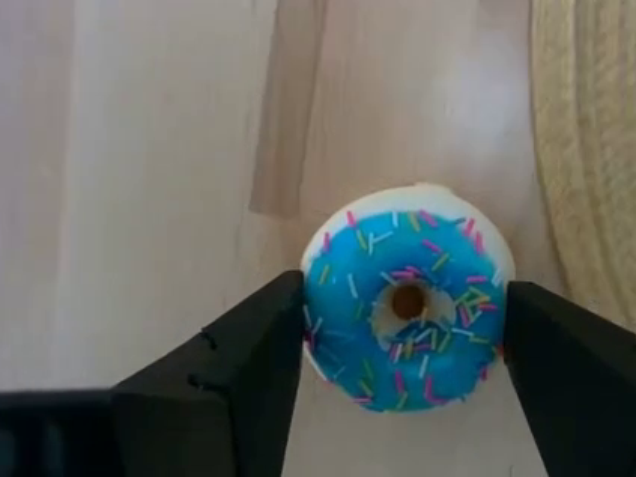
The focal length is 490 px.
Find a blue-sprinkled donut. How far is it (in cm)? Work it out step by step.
Pixel: (408, 259)
Endpoints: (405, 187), (413, 410)
Size in the image = sqrt((413 - 405)**2 + (410 - 187)**2) = 223 px
True size ~ 4.7 cm
Distance from the camera = focal length * true size / size in the image = 490 * 4.7 / 223 = 10.3 cm
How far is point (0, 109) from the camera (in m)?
0.110
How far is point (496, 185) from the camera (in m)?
0.116
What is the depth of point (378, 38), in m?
0.109
